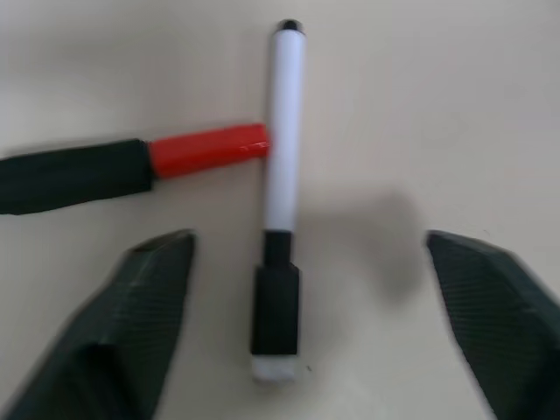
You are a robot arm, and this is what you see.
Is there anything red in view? Yes, there is something red in view.
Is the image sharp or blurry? The image is somewhat blurry.
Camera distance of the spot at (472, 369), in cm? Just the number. 7.8
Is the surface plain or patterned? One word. Plain
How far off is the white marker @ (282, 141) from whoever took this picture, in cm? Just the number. 10.9
